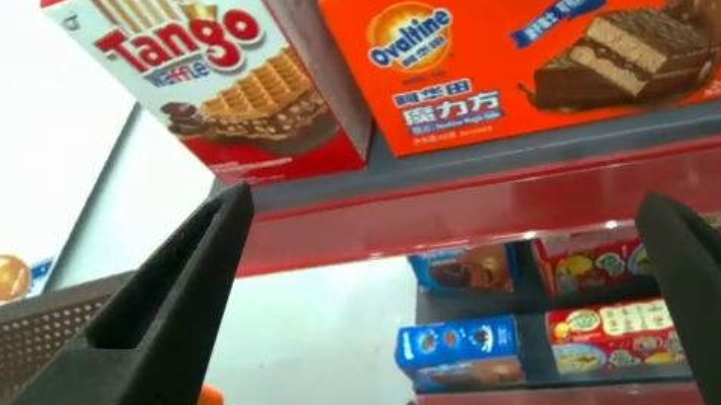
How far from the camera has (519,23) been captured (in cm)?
20.2

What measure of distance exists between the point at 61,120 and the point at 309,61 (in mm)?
1867

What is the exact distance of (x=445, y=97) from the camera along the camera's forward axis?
235 mm

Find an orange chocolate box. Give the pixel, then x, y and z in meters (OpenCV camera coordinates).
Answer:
[541, 46], at (0.077, -0.066, 0.209)

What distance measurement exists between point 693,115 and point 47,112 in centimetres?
196.3

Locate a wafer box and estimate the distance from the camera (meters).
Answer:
[207,61], 0.227 meters

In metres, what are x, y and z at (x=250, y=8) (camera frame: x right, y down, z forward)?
(-0.043, -0.077, 0.206)

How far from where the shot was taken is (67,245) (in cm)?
179.8

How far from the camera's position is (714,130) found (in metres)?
0.219

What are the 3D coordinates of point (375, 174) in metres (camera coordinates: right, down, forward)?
(0.009, -0.015, 0.269)

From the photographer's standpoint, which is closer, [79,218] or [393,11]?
[393,11]

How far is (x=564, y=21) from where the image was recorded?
199 millimetres

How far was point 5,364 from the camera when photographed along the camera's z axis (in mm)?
468

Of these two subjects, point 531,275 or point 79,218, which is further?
point 79,218

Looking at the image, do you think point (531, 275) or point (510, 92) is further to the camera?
point (531, 275)

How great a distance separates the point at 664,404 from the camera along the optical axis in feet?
1.560

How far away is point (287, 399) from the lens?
1143 mm

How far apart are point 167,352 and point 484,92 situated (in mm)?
188

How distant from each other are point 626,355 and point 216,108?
1.457 ft
